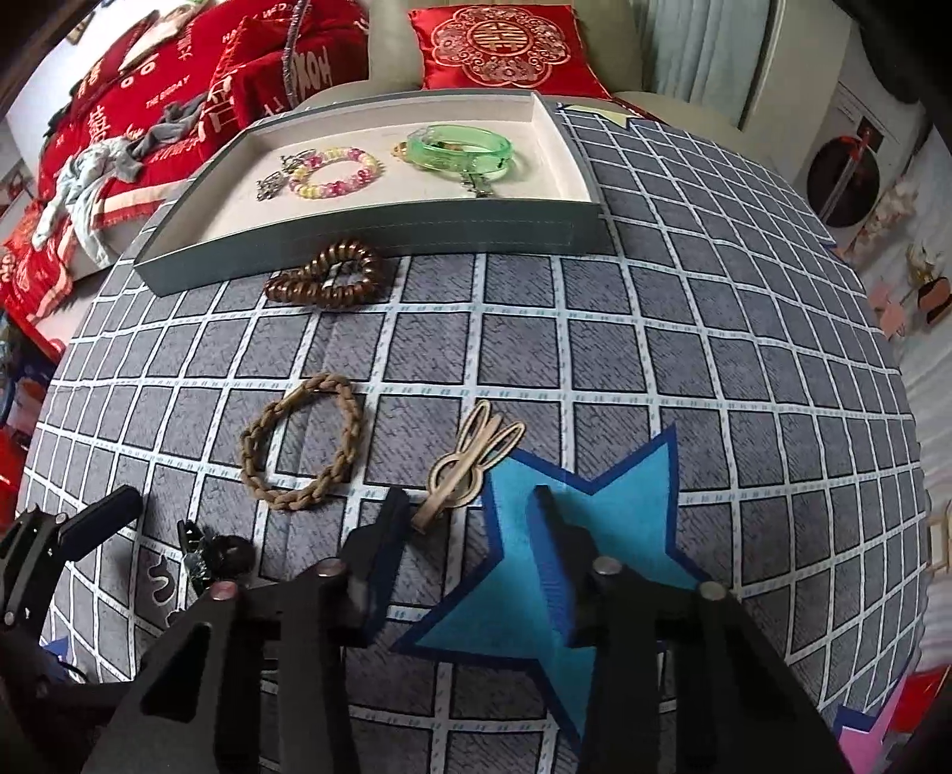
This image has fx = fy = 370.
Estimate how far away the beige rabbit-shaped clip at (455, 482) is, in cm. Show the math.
True span ≈ 5.2 cm
Edges: (422, 532), (501, 417)
Span in the image = √((501 - 422)² + (532 - 417)²) = 140 px
Depth = focal length · true span / span in the image = 370 · 5.2 / 140 = 13.7 cm
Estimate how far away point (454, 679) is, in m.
0.100
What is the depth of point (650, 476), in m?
0.129
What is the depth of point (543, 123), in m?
0.229
